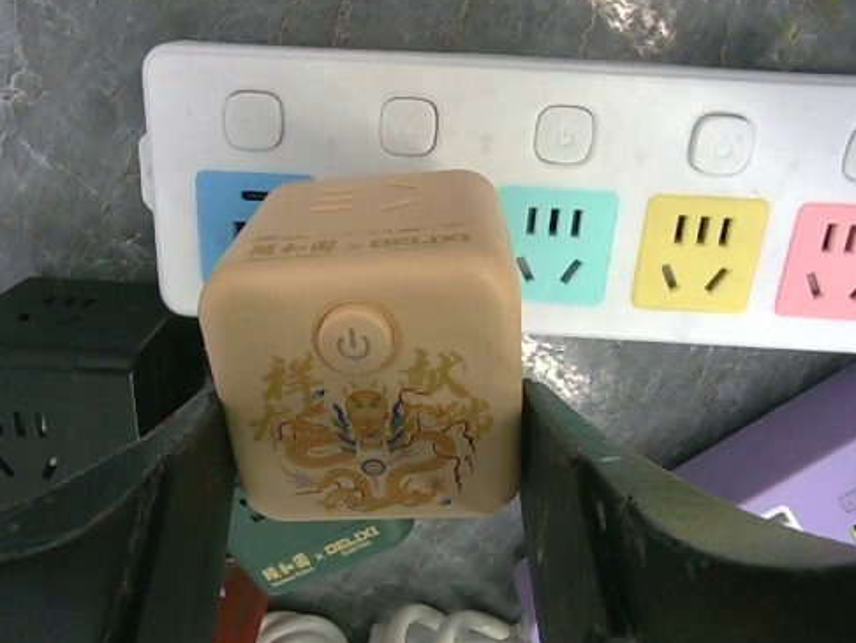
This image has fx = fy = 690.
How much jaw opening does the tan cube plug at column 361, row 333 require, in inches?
2.2 inches

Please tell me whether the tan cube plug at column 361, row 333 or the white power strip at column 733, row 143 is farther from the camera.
the white power strip

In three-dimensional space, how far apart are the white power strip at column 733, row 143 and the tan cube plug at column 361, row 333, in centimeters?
12.5 centimeters

